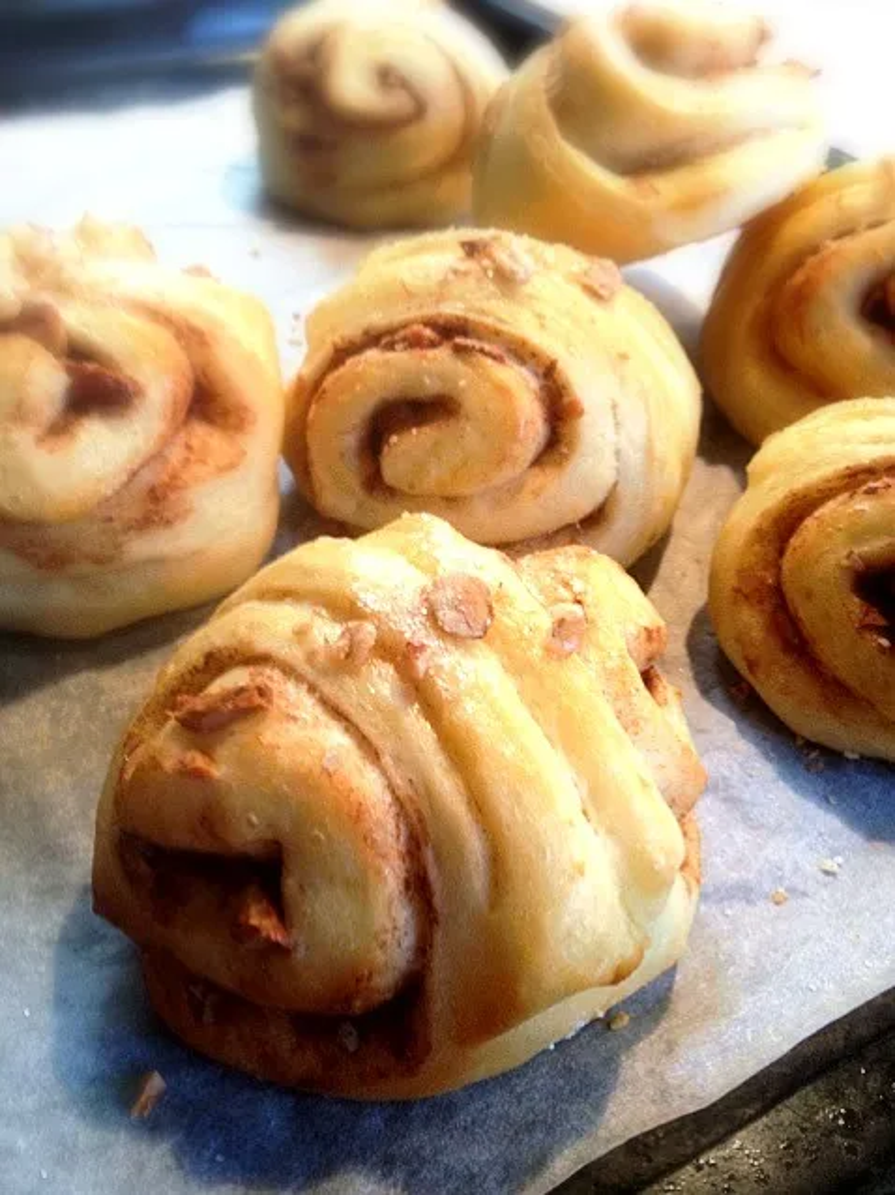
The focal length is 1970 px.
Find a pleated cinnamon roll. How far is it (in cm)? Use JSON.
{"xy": [403, 813], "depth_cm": 25.9}
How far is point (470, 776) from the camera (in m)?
0.26
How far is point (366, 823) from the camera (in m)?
0.26
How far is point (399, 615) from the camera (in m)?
0.27
